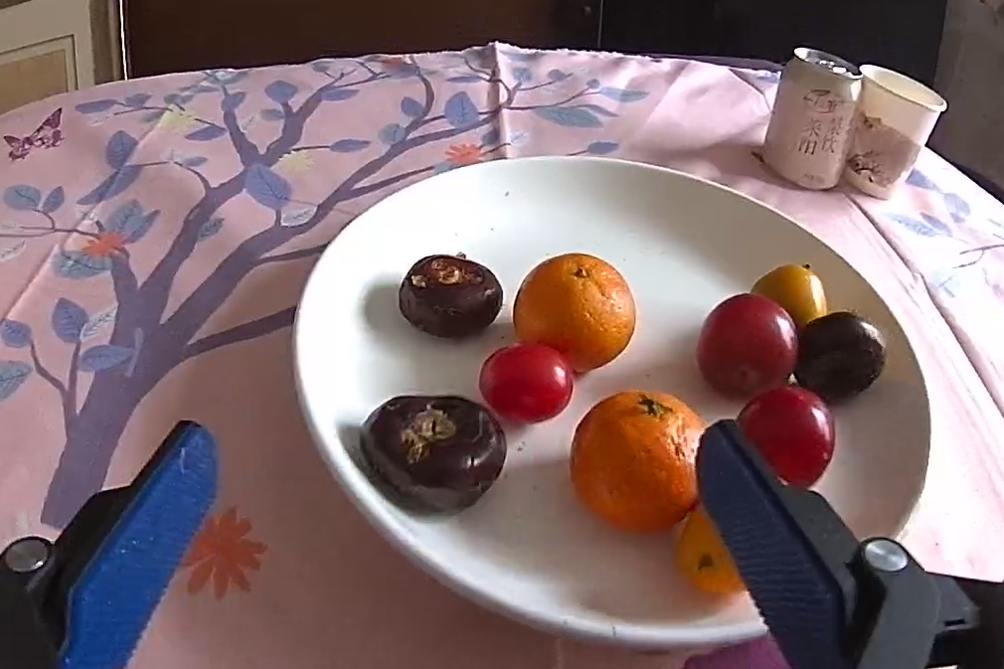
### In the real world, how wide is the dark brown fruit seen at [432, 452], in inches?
1.7

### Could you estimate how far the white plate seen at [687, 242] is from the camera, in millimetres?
305

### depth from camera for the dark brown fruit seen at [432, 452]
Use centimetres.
17.7

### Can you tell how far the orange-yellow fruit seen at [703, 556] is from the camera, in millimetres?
145

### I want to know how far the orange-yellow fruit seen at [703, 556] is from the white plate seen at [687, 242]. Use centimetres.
19.1

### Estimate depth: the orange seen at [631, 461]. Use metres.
0.162

